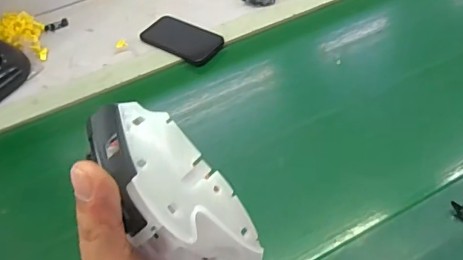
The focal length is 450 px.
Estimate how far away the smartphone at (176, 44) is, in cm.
80.7
